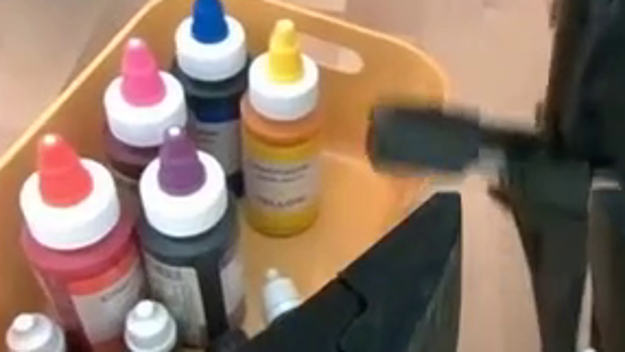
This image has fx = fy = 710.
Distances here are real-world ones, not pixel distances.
- line length pixel (x=333, y=22) to pixel (x=265, y=12): 1.3 inches.
- distance from camera to pixel (x=213, y=252): 10.4 inches.
- depth reading for pixel (x=208, y=289): 11.1 inches.
- depth of pixel (x=333, y=22): 13.4 inches.
- pixel (x=525, y=36) distance from viewpoint: 18.0 inches.
- farther object (pixel (x=540, y=62) | pixel (x=265, y=12)): Pixel (x=540, y=62).
- pixel (x=75, y=97) depth estimate: 11.7 inches.
